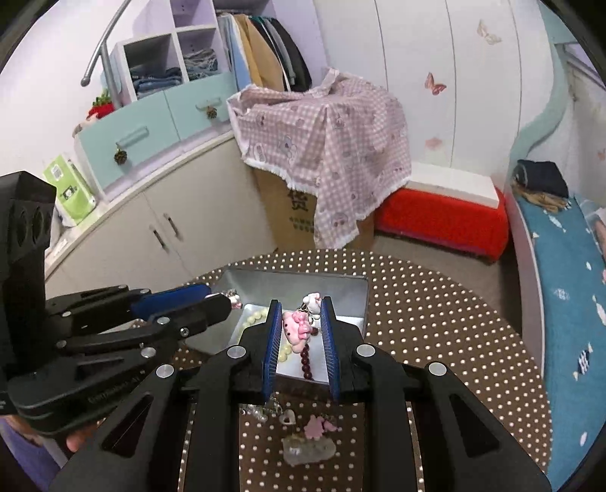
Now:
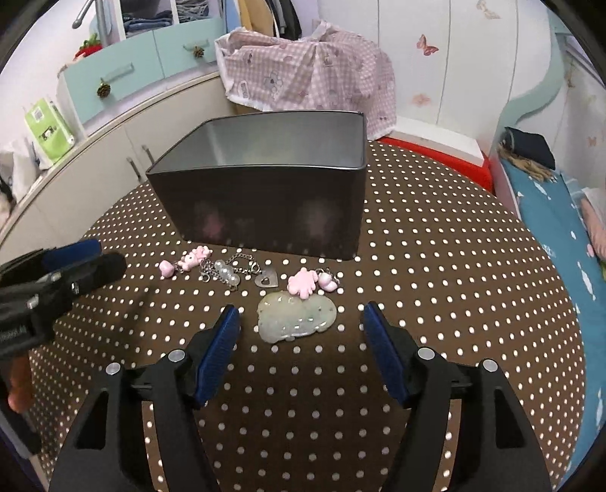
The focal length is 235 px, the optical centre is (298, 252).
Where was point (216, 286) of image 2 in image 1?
[250, 419]
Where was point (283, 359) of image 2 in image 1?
[299, 471]
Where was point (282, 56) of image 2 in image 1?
[294, 119]
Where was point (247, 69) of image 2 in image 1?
[260, 131]
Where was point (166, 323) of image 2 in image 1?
hidden
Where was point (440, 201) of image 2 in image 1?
[438, 333]
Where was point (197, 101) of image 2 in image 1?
[214, 165]
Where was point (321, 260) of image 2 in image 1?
[327, 404]
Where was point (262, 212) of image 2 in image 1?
[282, 385]
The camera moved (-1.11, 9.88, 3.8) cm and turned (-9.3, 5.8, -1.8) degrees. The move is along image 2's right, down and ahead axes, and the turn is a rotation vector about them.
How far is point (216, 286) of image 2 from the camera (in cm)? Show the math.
In image 1: (250, 419)
Lens distortion: too large to triangulate
Depth ≈ 15.0 cm
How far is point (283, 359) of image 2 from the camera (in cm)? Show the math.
In image 1: (299, 471)
Lens distortion: too large to triangulate
Depth ≈ 11.6 cm
